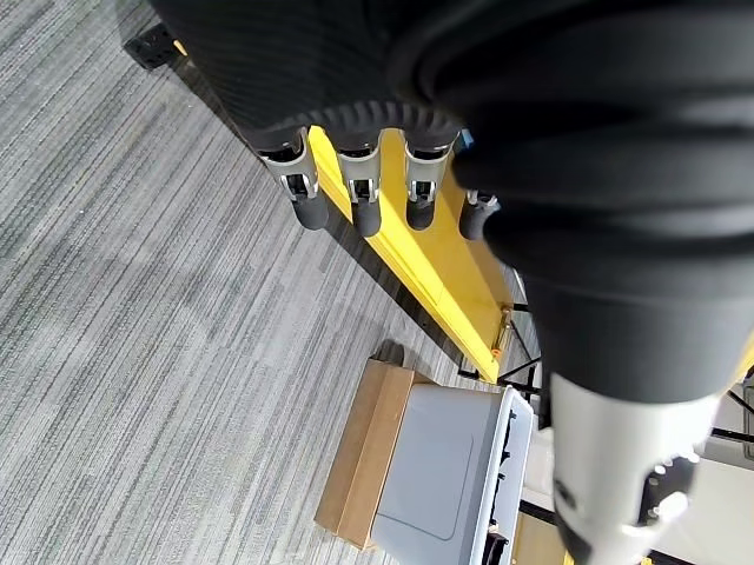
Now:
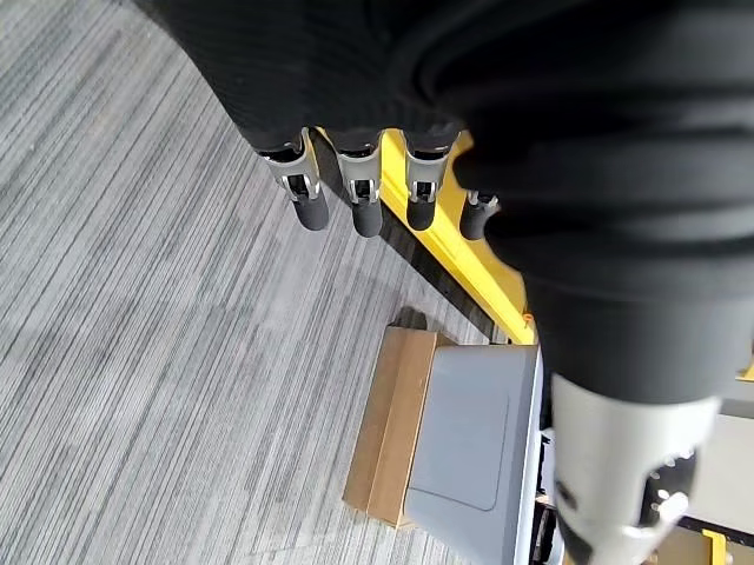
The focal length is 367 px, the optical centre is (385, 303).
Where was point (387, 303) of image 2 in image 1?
[370, 337]
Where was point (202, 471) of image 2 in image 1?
[195, 497]
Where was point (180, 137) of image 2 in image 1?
[208, 197]
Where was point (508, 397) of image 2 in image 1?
[471, 439]
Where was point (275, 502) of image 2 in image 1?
[255, 523]
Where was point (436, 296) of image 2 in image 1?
[415, 328]
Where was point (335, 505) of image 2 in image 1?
[307, 525]
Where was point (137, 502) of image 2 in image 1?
[139, 525]
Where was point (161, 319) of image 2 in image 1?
[176, 361]
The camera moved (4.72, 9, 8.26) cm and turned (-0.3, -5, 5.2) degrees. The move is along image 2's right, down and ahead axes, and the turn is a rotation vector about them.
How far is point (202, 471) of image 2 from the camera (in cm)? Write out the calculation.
In image 1: (195, 497)
Lens distortion: small
With the camera's turn undone = (195, 497) rotated by (0.3, 5, -5.2) degrees = (252, 502)
Disparity in x = 252 − 202 = 50 px
Pixels from centre = 252 − 385 = -133 px
Depth = (focal length × move right − pixels from centre × move ahead) ÷ disparity = (367 × 4.72 − (-133) × 8.26) ÷ 50 = (1732.24 − (-1098.58)) ÷ 50 = 2830.82 ÷ 50 = 56.6 cm
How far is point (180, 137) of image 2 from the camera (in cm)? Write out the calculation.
In image 1: (208, 197)
Lens distortion: small
With the camera's turn undone = (208, 197) rotated by (0.3, 5, -5.2) degrees = (237, 213)
Disparity in y = 213 − 137 = 76 px
Pixels from centre = 213 − 303 = -90 px
Depth = (focal length × move down − pixels from centre × move ahead) ÷ disparity = (367 × 9 − (-90) × 8.26) ÷ 76 = (3303 − (-743.4)) ÷ 76 = 4046.4 ÷ 76 = 53.2 cm
